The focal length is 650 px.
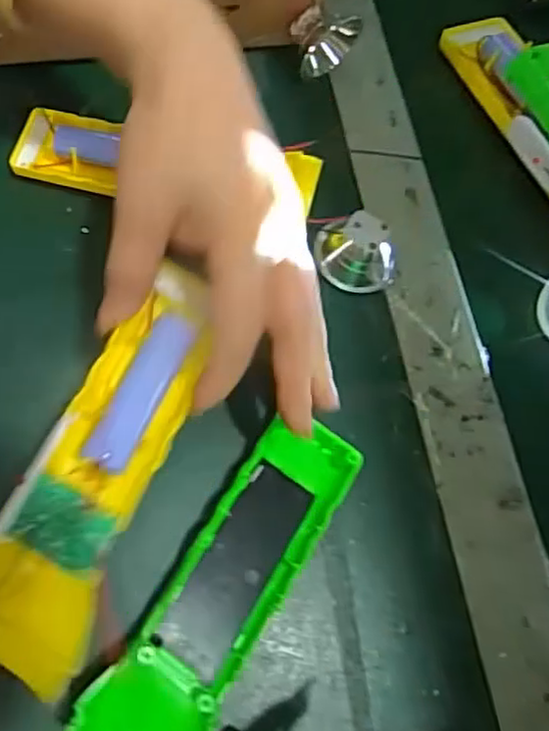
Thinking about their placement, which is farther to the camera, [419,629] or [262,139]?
[419,629]

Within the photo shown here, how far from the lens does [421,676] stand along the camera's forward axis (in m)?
0.314

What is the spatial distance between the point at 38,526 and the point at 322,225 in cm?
20.9

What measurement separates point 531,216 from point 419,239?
0.237 feet

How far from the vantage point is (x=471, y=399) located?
1.165 ft

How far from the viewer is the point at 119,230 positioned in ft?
0.791

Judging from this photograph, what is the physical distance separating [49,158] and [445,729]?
1.058ft

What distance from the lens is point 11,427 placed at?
303 mm

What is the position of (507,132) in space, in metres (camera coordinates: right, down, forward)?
(0.126, -0.136, 0.396)

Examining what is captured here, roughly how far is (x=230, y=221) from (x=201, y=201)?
1.3 cm

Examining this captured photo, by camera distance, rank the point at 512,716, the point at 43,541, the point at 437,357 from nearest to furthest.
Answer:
the point at 43,541, the point at 512,716, the point at 437,357

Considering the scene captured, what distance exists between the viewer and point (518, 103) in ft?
1.280

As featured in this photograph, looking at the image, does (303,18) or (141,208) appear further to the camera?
(303,18)

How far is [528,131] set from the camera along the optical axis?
0.385m

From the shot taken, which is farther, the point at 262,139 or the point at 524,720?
the point at 524,720

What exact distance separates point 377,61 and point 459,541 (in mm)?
278

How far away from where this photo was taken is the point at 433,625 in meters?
0.322

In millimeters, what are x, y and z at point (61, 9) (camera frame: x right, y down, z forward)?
(-80, -135, 219)

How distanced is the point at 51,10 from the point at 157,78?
0.052m

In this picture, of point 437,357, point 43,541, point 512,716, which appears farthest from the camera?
point 437,357

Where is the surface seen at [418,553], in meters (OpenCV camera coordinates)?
(0.058, 0.082, 0.331)

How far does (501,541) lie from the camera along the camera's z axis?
0.339 metres

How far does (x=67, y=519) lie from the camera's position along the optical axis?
23.2cm
